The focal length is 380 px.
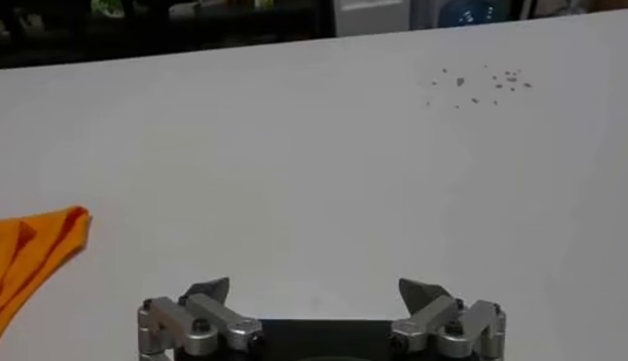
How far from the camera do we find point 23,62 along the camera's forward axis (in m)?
1.087

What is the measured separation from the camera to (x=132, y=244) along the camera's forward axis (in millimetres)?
343

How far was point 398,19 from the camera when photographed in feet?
5.148

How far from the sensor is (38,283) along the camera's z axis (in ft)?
1.061

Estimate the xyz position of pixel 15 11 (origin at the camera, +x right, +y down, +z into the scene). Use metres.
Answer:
(-1.420, -0.806, 1.769)

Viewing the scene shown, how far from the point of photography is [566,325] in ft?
0.803

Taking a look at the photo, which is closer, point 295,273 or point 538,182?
point 295,273

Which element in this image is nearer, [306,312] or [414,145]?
[306,312]

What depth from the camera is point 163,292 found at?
11.86 inches

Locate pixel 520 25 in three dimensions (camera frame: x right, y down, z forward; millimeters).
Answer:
(280, -211, 537)

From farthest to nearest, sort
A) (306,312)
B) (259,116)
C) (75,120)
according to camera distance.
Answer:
1. (75,120)
2. (259,116)
3. (306,312)

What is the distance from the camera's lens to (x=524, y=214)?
31.1cm

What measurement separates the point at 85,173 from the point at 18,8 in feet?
6.375

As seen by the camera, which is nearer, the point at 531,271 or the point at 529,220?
the point at 531,271

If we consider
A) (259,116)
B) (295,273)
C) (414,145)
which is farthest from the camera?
(259,116)

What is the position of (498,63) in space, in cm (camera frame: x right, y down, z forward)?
(22.2, -14.0, 47.4)

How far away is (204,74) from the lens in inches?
22.55

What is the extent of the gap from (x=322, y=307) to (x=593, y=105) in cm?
34.1

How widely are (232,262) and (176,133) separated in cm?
22.2

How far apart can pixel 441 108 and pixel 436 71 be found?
79 millimetres

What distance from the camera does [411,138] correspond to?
398 millimetres

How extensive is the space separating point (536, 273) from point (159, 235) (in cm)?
30.9

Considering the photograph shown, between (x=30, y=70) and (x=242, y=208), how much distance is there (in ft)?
2.012
